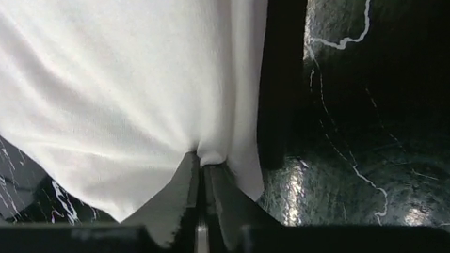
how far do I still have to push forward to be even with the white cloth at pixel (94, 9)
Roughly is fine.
0.04 metres.
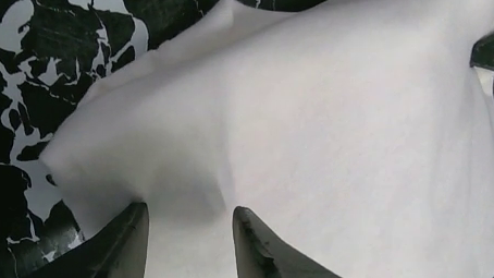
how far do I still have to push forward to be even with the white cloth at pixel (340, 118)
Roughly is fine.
0.06 metres.
